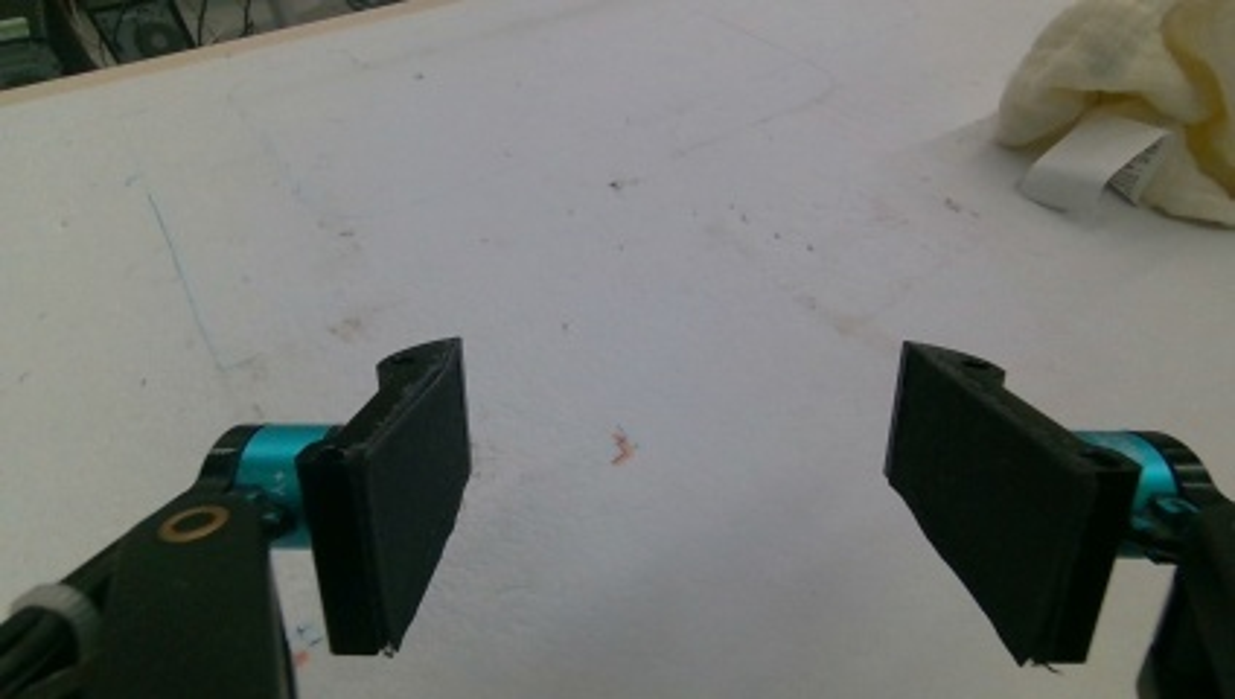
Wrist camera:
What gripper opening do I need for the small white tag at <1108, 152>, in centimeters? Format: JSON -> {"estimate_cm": 4.2}
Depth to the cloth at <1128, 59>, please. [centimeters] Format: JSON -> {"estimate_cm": 26.3}
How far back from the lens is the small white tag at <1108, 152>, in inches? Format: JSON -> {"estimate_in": 10.5}
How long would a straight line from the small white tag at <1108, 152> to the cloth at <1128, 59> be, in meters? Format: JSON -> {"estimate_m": 0.038}
